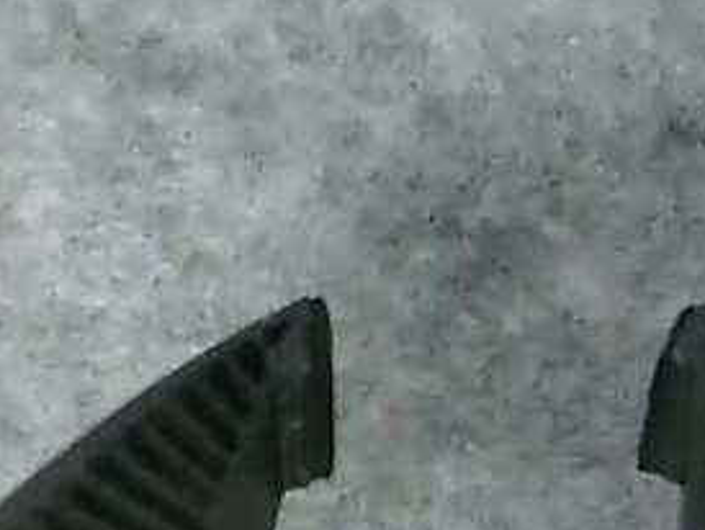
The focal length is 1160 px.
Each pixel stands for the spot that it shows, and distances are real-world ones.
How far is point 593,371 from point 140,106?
67 millimetres

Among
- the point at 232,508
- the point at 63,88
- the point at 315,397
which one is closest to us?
the point at 232,508

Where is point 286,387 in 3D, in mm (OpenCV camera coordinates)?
(-7, 12, 119)

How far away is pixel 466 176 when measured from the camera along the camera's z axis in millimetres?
147

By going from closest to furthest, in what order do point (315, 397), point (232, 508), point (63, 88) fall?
point (232, 508)
point (315, 397)
point (63, 88)

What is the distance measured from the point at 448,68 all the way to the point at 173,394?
0.06 m

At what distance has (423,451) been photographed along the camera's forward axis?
0.499ft

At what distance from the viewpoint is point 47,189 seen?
146 millimetres

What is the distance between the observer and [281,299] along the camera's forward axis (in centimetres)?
14.9

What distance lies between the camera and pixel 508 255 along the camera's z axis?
0.488 ft

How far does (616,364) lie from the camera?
5.96 inches

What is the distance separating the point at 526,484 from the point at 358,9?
65 millimetres

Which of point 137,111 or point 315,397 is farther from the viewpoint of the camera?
point 137,111

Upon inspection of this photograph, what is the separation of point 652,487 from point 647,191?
0.127ft

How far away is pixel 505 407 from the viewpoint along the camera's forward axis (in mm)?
152

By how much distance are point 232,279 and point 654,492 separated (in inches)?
2.43

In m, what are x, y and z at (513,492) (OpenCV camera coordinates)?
(0.021, 0.029, 0.153)

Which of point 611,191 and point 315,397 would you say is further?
point 611,191

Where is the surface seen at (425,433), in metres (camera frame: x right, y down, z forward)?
(0.010, 0.022, 0.152)

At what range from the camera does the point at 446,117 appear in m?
0.15

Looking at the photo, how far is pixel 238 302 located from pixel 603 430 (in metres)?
0.05

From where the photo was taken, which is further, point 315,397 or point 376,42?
point 376,42

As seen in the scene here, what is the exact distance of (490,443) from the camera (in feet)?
0.50
